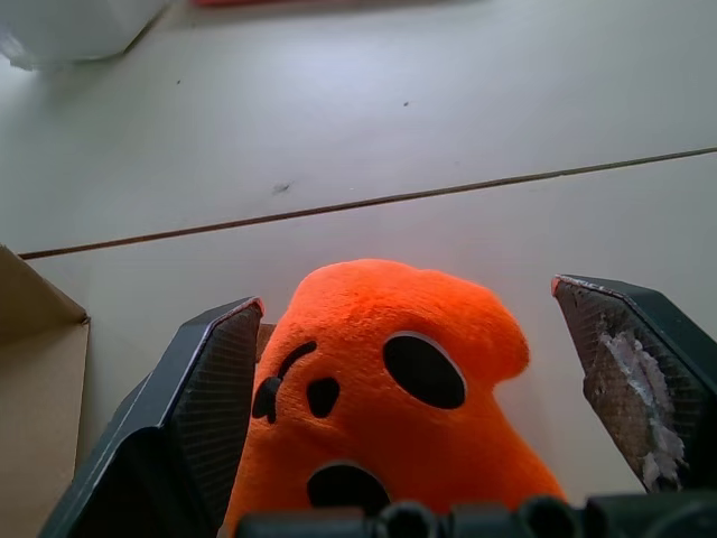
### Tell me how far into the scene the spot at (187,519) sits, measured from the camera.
6.6 cm

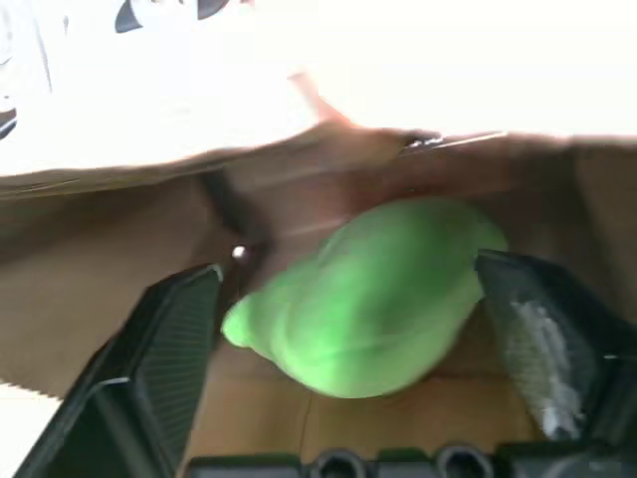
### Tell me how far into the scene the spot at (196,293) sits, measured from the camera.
9.1 cm

